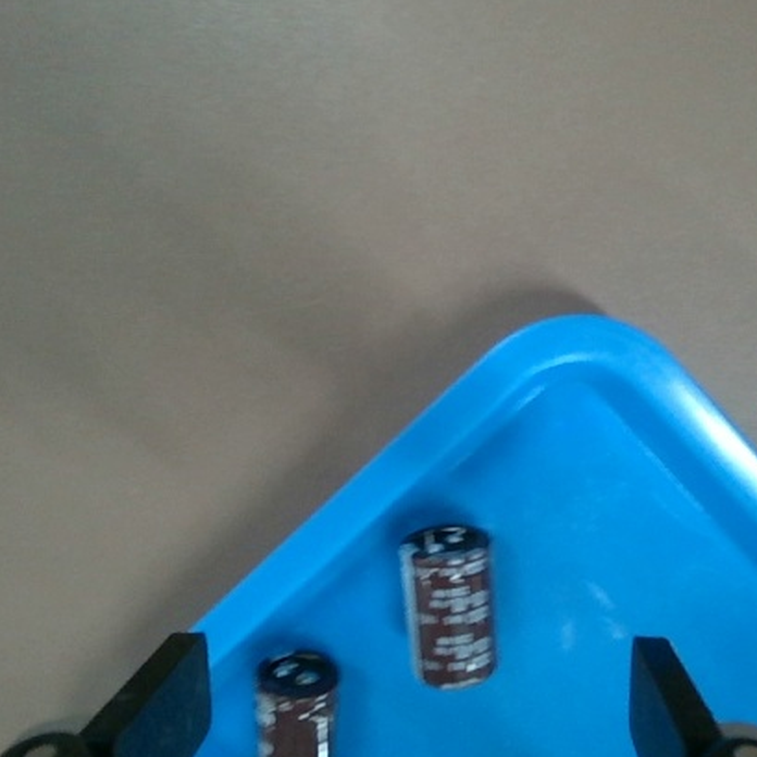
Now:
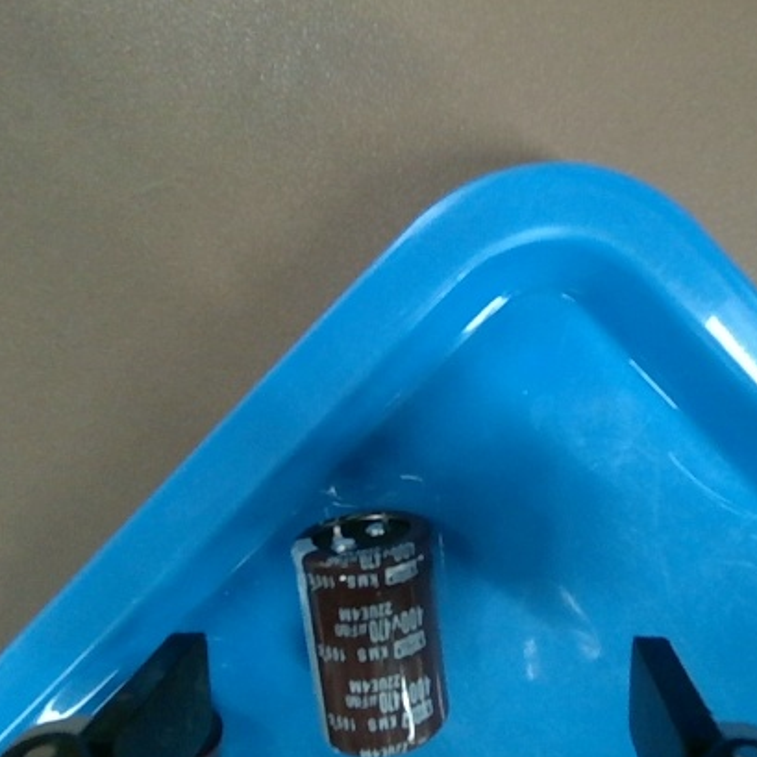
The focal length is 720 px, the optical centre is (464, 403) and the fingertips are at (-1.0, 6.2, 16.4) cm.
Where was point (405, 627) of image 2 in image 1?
[475, 603]
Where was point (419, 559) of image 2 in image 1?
[485, 559]
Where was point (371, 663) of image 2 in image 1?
[451, 626]
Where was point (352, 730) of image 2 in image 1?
[438, 669]
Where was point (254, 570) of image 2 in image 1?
[368, 564]
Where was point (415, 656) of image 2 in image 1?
[481, 622]
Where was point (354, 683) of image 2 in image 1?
[440, 639]
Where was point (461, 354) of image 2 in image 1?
[513, 422]
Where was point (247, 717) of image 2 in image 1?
[354, 665]
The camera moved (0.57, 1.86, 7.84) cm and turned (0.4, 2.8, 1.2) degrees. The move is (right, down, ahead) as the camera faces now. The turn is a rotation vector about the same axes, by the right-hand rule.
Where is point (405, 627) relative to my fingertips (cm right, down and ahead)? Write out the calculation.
In image 1: (475, 603)
Lens distortion: small
With the camera's turn undone = (475, 603) rotated by (-0.4, -2.8, -1.2) degrees = (444, 609)
Parallax in x = 444 - 405 = 39 px
Pixels from centre = 444 - 464 = -20 px
Depth = (focal length * move right - pixels from centre * move ahead) / parallax = (720 * 0.57 - (-20) * 7.84) / 39 = (410.4 - (-156.8)) / 39 = 567.2 / 39 = 14.5 cm
Right of the camera = (x - centre x) * depth / focal length = (405 - 464) * 14.5 / 720 = -1.2 cm
Down from the camera = (y - centre y) * depth / focal length = (627 - 403) * 14.5 / 720 = 4.5 cm
Offset = (right, down, depth) - fingertips = (-1.2, 4.5, 14.5) - (-1.0, 6.2, 16.4) = (-0.2, -1.7, -1.9) cm
Between the fingers? no
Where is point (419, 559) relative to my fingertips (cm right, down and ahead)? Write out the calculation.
In image 1: (485, 559)
Lens distortion: small
With the camera's turn undone = (485, 559) rotated by (-0.4, -2.8, -1.2) degrees = (453, 564)
Parallax in x = 453 - 419 = 34 px
Pixels from centre = 453 - 464 = -11 px
Depth = (focal length * move right - pixels from centre * move ahead) / parallax = (720 * 0.57 - (-11) * 7.84) / 34 = (410.4 - (-86.24)) / 34 = 496.64 / 34 = 14.6 cm
Right of the camera = (x - centre x) * depth / focal length = (419 - 464) * 14.6 / 720 = -0.9 cm
Down from the camera = (y - centre y) * depth / focal length = (559 - 403) * 14.6 / 720 = 3.2 cm
Offset = (right, down, depth) - fingertips = (-0.9, 3.2, 14.6) - (-1.0, 6.2, 16.4) = (0.1, -3.0, -1.8) cm
Between the fingers? no
